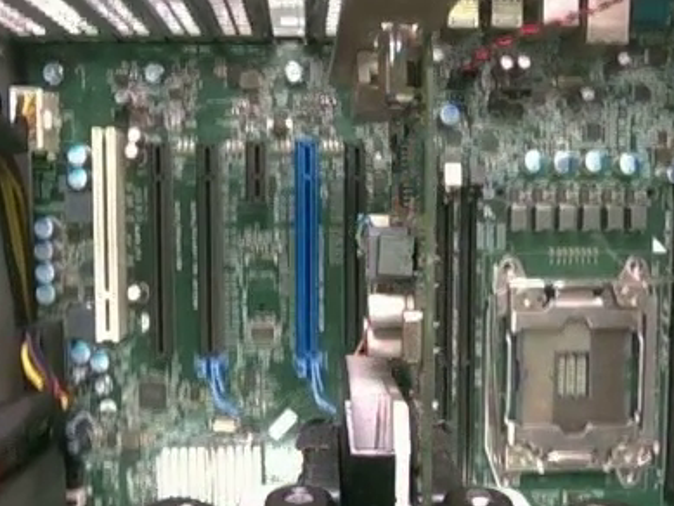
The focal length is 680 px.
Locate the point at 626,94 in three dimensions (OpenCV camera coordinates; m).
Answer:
(0.125, -0.069, 0.294)

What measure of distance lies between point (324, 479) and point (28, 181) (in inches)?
8.54

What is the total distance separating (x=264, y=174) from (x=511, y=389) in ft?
0.46

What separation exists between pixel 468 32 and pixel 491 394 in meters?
0.15

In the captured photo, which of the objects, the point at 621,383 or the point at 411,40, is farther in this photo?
the point at 621,383

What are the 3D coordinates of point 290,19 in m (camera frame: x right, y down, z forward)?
(-0.018, -0.088, 0.256)

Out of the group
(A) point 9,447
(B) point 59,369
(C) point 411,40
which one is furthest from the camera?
(B) point 59,369

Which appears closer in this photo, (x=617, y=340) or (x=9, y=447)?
(x=9, y=447)

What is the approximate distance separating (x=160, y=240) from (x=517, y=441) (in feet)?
0.58

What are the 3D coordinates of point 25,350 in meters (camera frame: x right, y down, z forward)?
(-0.121, 0.038, 0.263)

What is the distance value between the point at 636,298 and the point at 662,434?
64mm

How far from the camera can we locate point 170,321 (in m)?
0.29

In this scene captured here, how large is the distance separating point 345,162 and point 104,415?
14.9 centimetres

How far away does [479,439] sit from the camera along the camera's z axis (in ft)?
0.98

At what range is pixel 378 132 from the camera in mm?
289

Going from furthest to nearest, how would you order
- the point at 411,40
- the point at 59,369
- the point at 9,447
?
the point at 59,369
the point at 9,447
the point at 411,40

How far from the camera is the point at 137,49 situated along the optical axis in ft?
0.93

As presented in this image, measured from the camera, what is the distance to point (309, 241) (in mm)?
289

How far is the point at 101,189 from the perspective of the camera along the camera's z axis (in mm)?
276

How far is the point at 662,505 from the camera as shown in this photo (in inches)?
12.02

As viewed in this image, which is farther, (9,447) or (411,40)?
(9,447)

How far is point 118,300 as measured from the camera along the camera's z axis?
0.28 meters

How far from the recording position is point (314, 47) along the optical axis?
0.942 ft
